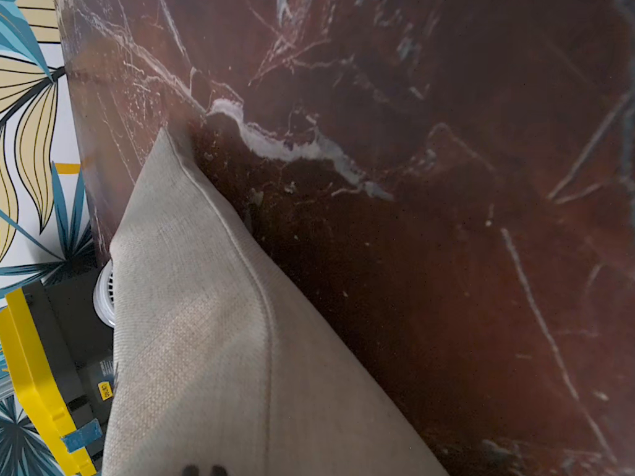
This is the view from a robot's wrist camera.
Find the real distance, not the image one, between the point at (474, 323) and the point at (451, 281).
1.3 cm.
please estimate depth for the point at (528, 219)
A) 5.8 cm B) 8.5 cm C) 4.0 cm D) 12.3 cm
D) 12.3 cm
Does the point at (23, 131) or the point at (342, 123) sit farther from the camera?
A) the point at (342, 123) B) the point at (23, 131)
B) the point at (23, 131)
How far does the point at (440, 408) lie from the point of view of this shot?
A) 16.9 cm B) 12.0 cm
A) 16.9 cm
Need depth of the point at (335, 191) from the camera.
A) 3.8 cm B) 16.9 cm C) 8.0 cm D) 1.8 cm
B) 16.9 cm
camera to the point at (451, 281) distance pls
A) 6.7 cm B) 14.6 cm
B) 14.6 cm
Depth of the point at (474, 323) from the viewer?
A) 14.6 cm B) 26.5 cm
A) 14.6 cm
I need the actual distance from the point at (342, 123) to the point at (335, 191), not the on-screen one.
2.5 cm.
